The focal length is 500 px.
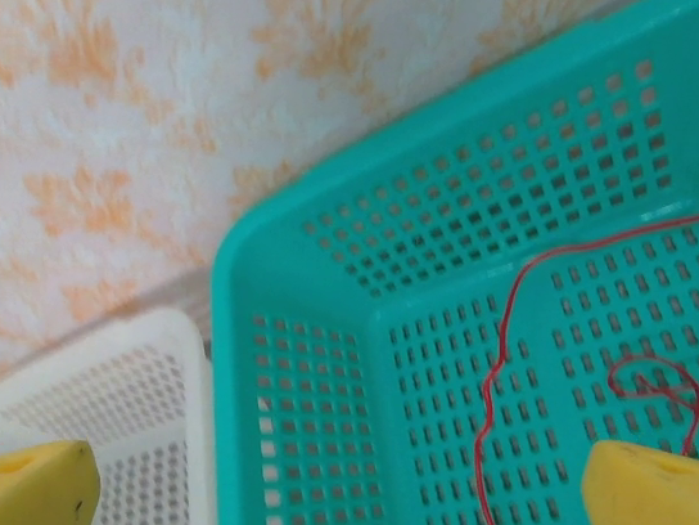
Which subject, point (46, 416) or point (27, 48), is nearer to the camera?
point (27, 48)

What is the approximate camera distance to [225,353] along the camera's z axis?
235 millimetres

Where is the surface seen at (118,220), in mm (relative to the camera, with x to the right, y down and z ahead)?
(-120, -22, 258)

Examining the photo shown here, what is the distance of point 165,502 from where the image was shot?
0.35 metres

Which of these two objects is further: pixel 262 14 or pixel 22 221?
pixel 22 221

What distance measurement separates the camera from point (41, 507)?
0.08 metres

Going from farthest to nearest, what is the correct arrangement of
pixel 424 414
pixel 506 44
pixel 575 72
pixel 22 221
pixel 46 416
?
pixel 46 416 > pixel 424 414 > pixel 22 221 > pixel 506 44 > pixel 575 72

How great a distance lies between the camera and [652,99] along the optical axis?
0.21m

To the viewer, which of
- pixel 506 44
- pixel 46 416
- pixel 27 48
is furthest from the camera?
pixel 46 416

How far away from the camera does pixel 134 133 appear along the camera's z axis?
215 millimetres

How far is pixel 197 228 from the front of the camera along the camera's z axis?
0.913 ft

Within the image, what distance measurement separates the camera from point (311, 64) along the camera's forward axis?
8.12 inches

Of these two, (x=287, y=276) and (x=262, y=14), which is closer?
(x=262, y=14)

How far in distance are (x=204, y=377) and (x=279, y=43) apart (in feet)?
0.51

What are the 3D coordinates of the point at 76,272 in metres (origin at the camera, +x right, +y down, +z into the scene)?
(-0.159, 0.006, 0.287)

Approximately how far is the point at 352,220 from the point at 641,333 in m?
0.15

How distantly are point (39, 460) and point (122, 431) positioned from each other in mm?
341

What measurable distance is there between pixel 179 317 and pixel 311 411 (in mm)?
84

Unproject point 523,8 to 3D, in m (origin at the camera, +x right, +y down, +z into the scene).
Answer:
(0.070, -0.102, 0.206)

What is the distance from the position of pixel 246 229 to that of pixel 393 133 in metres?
0.09

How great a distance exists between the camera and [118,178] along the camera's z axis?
0.768 feet

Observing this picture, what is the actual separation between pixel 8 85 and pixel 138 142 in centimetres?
5.1

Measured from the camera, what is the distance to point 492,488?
25.2 centimetres
